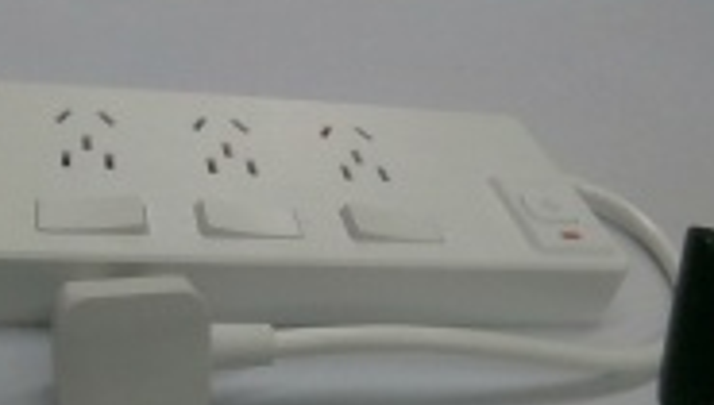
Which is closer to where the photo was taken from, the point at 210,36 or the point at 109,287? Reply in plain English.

I'd say the point at 109,287.

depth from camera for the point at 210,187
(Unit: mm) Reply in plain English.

Roughly 246 millimetres.

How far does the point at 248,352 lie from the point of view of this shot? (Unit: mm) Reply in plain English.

Looks like 204 millimetres.

